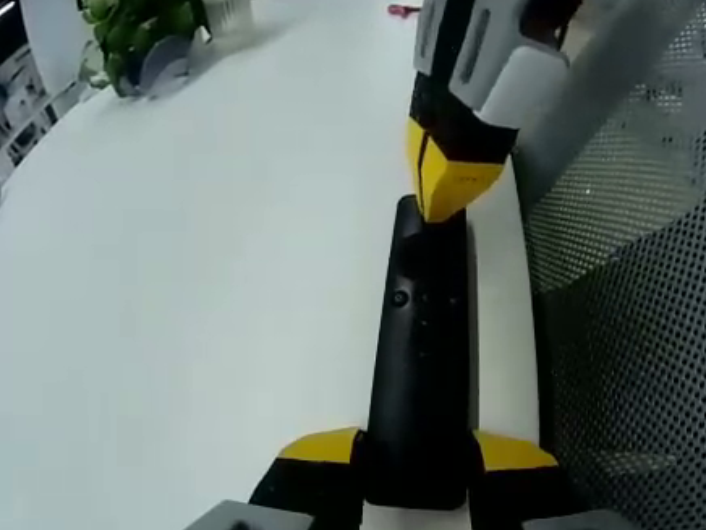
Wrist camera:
(1) I need to know: is the surface at column 310, row 94 nearer the camera than the surface at column 391, row 179 is?
Solution: no
(2) I need to know: is the surface at column 222, row 180 nearer the camera than the surface at column 429, row 46 is?
Solution: no
(3) I need to know: is the surface at column 556, row 229 nearer the camera than the surface at column 276, row 433 is?
Solution: no
